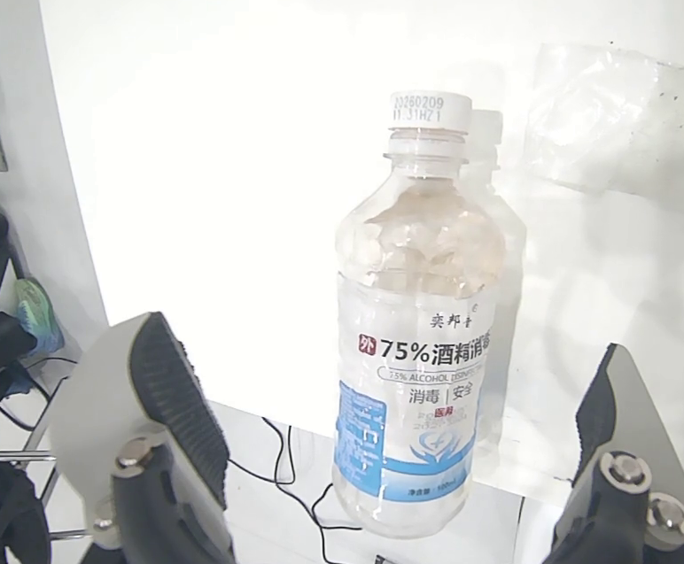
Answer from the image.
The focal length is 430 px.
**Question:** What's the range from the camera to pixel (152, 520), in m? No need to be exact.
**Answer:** 0.07

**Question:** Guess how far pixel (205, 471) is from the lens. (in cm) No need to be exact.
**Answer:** 10

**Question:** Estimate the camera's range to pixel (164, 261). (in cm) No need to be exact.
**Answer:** 30

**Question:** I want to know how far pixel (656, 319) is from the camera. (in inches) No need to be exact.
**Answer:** 6

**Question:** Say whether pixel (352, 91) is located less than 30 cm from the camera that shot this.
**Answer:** yes

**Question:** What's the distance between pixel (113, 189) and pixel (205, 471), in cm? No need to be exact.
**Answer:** 26

